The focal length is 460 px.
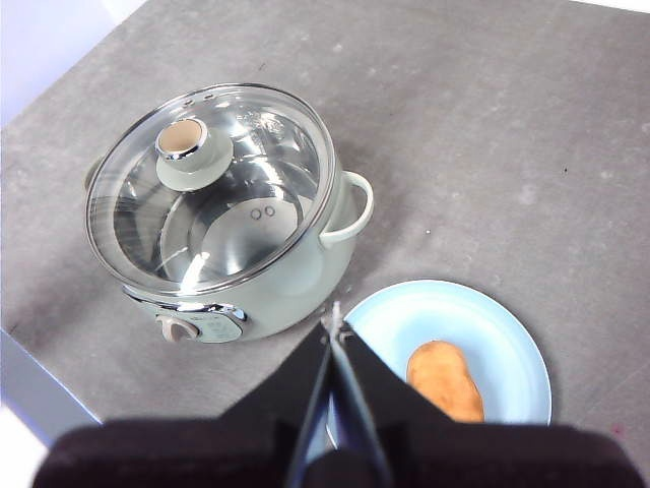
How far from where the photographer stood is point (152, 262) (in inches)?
18.16

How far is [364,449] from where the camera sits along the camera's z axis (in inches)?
3.27

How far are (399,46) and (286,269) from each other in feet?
1.474

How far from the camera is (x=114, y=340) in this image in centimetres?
52.1

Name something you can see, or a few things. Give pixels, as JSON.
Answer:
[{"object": "lid", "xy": [208, 187]}]

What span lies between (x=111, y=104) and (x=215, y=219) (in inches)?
13.69

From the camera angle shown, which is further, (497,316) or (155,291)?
(497,316)

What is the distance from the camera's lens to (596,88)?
1.847ft

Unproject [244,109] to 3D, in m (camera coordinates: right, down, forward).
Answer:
(-0.092, -0.137, 0.473)

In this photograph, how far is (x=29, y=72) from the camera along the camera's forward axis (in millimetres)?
767

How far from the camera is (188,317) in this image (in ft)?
1.290

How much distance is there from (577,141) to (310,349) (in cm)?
53.1

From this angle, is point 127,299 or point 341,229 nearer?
point 341,229

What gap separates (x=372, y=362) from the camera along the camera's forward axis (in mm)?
102

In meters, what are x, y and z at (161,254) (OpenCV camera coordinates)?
(-0.181, 0.013, 0.485)

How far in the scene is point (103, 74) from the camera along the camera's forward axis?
0.775 m

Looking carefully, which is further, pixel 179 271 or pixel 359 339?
pixel 179 271

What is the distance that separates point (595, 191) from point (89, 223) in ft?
1.670
